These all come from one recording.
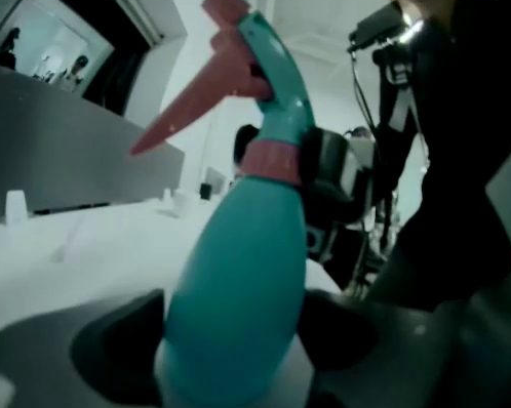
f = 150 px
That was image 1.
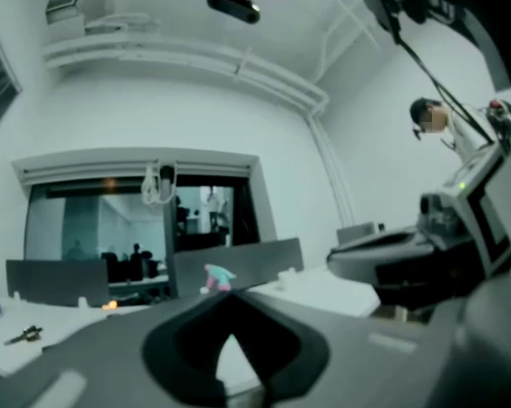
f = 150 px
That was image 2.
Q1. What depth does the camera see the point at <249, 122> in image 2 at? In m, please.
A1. around 1.53m

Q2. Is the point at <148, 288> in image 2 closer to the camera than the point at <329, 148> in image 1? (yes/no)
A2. no

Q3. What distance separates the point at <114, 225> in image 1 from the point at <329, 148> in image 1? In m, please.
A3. around 0.36m

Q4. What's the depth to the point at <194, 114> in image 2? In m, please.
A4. around 1.22m

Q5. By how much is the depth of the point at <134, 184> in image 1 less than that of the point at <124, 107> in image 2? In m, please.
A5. 0.50m

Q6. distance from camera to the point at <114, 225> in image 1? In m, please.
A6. around 0.23m

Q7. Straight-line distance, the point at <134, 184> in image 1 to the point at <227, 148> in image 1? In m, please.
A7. around 1.74m

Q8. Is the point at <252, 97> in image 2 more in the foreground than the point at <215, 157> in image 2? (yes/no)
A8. no

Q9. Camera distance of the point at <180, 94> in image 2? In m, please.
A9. around 1.23m

